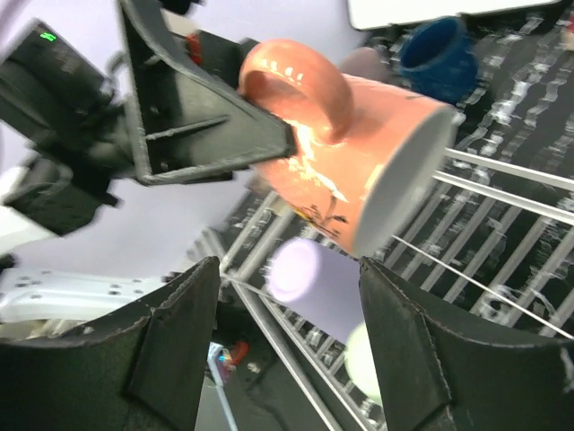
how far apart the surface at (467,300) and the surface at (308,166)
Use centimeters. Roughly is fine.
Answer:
29
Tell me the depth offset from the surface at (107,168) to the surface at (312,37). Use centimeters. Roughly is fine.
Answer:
45
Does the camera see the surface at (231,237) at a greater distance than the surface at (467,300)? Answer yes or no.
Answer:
yes
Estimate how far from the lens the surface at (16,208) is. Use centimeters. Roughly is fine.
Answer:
29
